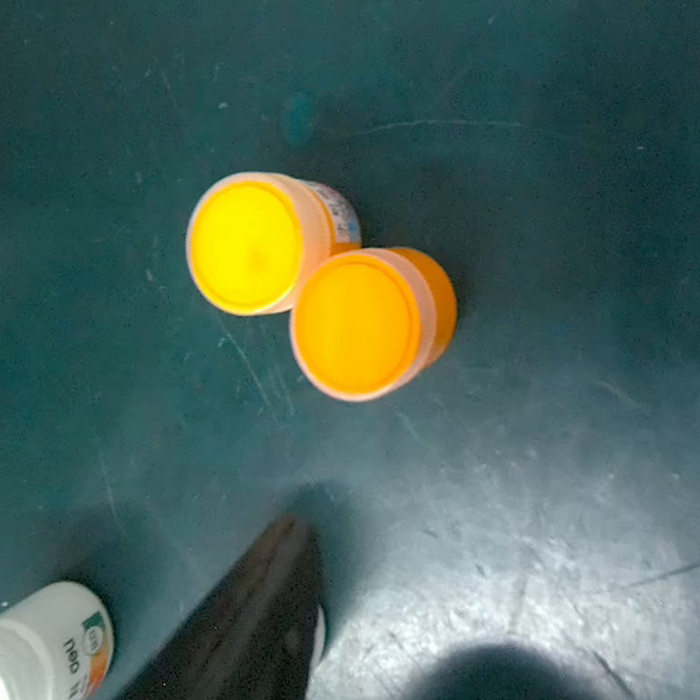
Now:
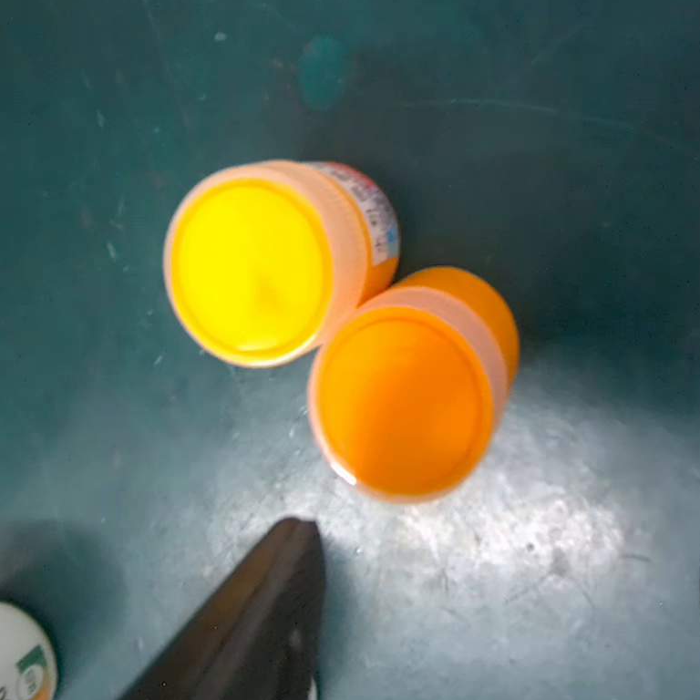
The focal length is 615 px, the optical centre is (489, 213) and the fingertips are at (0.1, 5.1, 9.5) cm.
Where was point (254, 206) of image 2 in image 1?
[246, 198]
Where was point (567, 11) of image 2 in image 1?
[465, 50]
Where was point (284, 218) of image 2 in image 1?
[267, 204]
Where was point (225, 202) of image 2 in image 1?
[226, 199]
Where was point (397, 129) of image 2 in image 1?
[354, 153]
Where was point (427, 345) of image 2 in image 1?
[369, 279]
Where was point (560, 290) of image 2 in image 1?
[483, 254]
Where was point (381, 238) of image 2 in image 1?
[342, 225]
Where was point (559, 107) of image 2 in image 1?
[466, 118]
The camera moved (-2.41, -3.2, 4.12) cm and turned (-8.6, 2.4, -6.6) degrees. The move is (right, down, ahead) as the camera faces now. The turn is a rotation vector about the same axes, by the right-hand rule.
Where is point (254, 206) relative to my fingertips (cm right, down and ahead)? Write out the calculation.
In image 1: (246, 198)
Lens distortion: small
Corrected for the turn = (246, 198) rotated by (8.6, -2.4, 6.6) degrees = (220, 73)
Parallax in y = 73 - 206 = -133 px
Pixels from centre = 73 - 213 = -140 px
Depth = (focal length · move down - pixels from centre · move ahead) / parallax = (615 · (-3.2) - (-140) · 4.12) / (-133) = (-1968 - (-576.8)) / (-133) = -1391.2 / (-133) = 10.5 cm
Right of the camera = (x - centre x) · depth / focal length = (254 - 489) · 10.5 / 615 = -4.0 cm
Down from the camera = (y - centre y) · depth / focal length = (206 - 213) · 10.5 / 615 = -0.1 cm
Offset = (right, down, depth) - fingertips = (-4.0, -0.1, 10.5) - (0.1, 5.1, 9.5) = (-4.1, -5.2, 1.0) cm
Would closing now pinch that exact spot? no
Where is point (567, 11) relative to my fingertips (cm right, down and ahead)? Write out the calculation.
In image 1: (465, 50)
Lens distortion: small
Corrected for the turn = (465, 50) rotated by (8.6, -2.4, 6.6) degrees = (463, -57)
Parallax in x = 463 - 567 = -104 px
Pixels from centre = 463 - 489 = -26 px
Depth = (focal length · move right - pixels from centre · move ahead) / parallax = (615 · (-2.41) - (-26) · 4.12) / (-104) = (-1482.15 - (-107.12)) / (-104) = -1375.03 / (-104) = 13.2 cm
Right of the camera ≈ 1.7 cm
Down from the camera ≈ -4.0 cm
Offset = (right, down, depth) - fingertips = (1.7, -4.0, 13.2) - (0.1, 5.1, 9.5) = (1.6, -9.1, 3.7) cm
Would closing now pinch that exact spot? no
